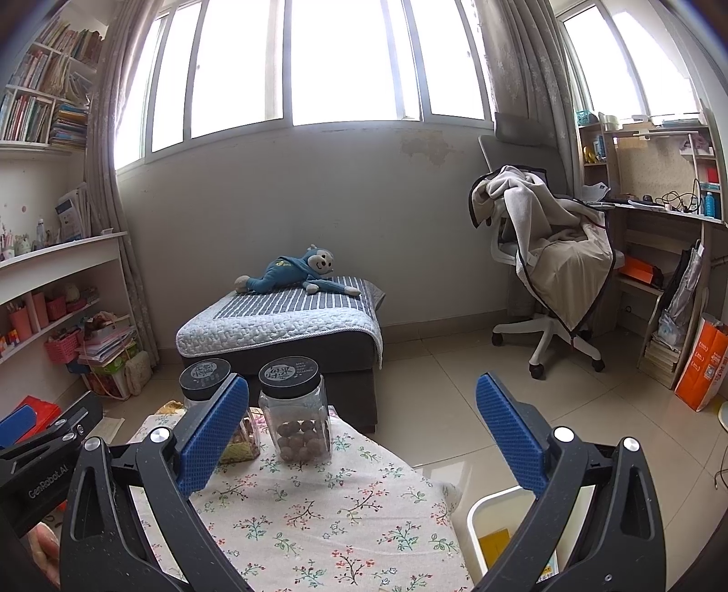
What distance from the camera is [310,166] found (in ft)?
3.638

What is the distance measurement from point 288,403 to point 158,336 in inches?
51.25

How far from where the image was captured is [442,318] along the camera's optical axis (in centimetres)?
138.4

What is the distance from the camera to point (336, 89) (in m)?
1.056

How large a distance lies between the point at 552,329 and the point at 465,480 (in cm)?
80.1

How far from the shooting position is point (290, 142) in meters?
1.065

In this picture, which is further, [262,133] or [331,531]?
[262,133]

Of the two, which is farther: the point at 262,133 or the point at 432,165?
the point at 432,165

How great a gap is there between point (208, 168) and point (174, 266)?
487mm

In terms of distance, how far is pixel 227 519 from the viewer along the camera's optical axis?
27.2 cm

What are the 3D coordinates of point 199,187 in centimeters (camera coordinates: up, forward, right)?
(50.4, 105.2, -74.8)

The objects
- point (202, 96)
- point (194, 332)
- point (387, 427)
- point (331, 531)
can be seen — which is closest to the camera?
point (331, 531)

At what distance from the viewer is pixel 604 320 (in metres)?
1.116

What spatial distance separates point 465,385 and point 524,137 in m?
1.196

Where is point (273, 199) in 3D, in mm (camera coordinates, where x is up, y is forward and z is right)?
(428, 1124, -394)

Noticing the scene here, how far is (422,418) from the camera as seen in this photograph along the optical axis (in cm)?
83.5

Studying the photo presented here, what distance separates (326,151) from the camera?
1.100 metres

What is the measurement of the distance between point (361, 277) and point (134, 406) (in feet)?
3.985

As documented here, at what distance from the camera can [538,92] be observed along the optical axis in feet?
3.147

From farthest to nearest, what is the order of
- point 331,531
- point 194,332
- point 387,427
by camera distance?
point 387,427 > point 194,332 > point 331,531

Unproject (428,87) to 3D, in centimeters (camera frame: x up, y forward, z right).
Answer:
(101.3, 105.2, 30.9)

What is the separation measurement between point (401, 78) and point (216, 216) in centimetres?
111.5

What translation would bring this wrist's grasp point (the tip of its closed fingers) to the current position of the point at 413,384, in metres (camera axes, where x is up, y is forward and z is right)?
(-0.289, 0.895, 0.185)

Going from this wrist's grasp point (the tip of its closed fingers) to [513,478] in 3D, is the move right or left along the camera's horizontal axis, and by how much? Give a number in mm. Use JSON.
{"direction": "right", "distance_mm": 384}

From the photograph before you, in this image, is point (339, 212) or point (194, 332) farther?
point (339, 212)

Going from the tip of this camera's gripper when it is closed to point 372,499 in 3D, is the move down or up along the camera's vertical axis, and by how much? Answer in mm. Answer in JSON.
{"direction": "down", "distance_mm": 247}

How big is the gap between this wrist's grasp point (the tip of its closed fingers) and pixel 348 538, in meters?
0.300
